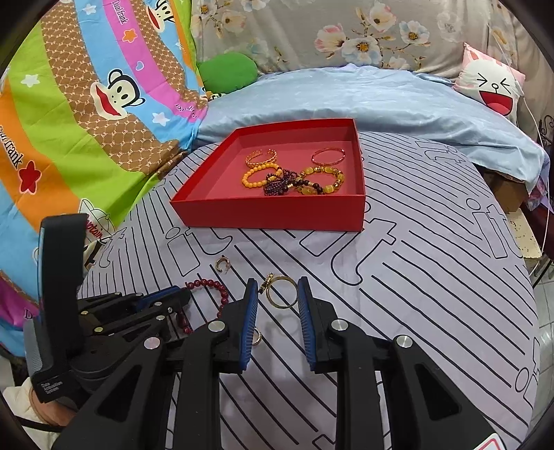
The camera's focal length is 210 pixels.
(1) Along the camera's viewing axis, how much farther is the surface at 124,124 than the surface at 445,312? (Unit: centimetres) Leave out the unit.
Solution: 27.9
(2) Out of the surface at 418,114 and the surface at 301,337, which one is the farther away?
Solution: surface at 418,114
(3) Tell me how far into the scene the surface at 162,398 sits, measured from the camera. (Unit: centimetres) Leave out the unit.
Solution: 4.8
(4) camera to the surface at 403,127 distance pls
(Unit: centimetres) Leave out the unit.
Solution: 40.3
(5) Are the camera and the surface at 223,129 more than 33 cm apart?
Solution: Yes
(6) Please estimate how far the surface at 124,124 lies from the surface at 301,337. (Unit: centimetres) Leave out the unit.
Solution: 63.7
